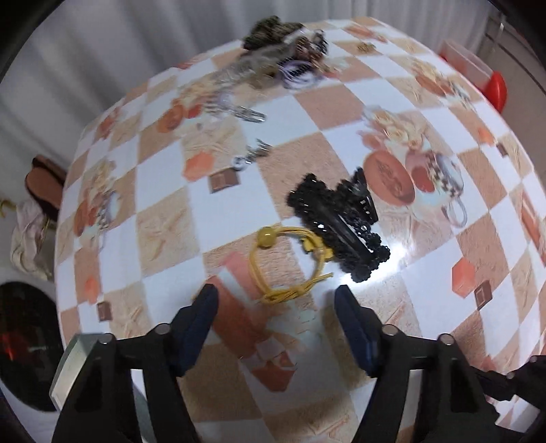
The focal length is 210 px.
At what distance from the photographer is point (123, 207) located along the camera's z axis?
0.592 ft

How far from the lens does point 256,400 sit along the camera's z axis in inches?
4.52

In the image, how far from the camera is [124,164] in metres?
0.202

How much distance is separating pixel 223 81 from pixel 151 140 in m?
0.120

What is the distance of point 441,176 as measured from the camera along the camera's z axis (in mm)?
142

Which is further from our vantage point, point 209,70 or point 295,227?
point 209,70

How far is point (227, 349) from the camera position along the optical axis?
0.423 feet

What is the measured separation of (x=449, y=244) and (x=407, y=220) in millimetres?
45

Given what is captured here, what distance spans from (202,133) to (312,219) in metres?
0.147

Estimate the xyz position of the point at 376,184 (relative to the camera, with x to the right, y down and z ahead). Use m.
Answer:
(0.079, -0.038, 0.148)

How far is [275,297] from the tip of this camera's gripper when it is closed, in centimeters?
0.8

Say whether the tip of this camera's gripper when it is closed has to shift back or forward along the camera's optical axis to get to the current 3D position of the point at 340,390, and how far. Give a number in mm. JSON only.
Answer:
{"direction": "back", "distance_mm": 21}

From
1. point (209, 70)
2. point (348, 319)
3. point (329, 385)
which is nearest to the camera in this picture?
point (348, 319)

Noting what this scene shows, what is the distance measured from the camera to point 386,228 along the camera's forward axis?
13.8cm

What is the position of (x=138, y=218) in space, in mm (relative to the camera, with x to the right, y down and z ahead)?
(-132, -13, 172)

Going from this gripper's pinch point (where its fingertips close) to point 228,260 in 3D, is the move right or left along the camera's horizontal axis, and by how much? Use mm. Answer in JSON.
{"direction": "left", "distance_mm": 34}

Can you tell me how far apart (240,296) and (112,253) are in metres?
0.146

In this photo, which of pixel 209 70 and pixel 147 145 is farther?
pixel 209 70

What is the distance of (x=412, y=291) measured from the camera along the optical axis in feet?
0.400

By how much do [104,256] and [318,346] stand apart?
0.218m

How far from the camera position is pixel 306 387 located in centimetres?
11.4

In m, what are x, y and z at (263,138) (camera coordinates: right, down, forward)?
(-0.011, -0.085, 0.176)

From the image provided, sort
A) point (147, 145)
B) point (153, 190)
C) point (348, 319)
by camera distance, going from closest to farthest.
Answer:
1. point (348, 319)
2. point (153, 190)
3. point (147, 145)

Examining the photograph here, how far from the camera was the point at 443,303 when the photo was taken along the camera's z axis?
0.374 ft

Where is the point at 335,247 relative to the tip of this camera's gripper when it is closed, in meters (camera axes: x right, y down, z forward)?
(0.039, -0.025, 0.000)

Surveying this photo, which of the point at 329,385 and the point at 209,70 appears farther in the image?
the point at 209,70

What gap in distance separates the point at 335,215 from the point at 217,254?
8.8 centimetres
